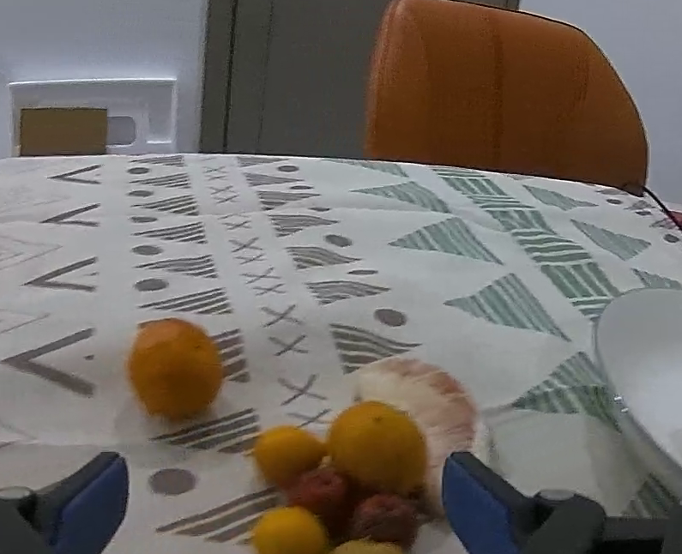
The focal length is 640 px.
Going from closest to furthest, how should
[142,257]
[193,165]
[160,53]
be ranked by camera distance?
[142,257]
[193,165]
[160,53]

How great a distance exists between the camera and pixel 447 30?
0.813 metres

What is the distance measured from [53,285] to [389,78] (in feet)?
1.746

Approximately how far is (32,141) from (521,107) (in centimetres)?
126.5

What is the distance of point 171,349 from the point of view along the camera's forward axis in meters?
0.248

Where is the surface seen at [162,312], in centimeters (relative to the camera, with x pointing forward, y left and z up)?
(31.8, 9.1, -1.8)

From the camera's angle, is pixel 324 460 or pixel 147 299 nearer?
pixel 324 460

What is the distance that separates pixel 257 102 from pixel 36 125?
60.7cm

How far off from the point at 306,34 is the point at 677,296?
1487 mm

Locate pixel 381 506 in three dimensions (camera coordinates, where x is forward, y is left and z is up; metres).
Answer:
(0.212, -0.015, -0.079)

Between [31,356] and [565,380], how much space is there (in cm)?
26.5

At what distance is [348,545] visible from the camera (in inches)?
7.65

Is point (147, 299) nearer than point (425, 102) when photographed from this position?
Yes

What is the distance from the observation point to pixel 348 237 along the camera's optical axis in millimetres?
432

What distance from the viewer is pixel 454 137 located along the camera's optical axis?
0.830 meters

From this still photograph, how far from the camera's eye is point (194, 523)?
21.4cm

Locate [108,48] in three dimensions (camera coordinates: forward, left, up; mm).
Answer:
(1537, 604, 614)

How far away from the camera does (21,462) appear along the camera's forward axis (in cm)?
21.9

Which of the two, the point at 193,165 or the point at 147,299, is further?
the point at 193,165

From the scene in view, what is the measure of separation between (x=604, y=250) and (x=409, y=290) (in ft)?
0.672

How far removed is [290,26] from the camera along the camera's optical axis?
1.626 metres

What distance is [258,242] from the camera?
0.408m

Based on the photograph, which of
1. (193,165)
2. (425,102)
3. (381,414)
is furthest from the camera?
(425,102)
